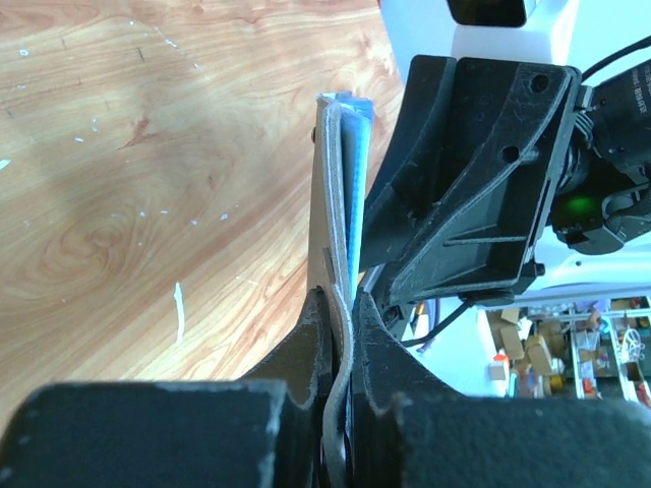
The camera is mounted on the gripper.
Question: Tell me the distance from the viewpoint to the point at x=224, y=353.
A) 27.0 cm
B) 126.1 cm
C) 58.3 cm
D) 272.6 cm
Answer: A

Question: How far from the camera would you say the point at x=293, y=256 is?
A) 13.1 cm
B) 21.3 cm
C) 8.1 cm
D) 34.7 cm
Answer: D

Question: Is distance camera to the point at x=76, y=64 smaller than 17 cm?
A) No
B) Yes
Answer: A

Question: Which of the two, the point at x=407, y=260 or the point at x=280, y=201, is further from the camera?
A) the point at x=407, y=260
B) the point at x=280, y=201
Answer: B

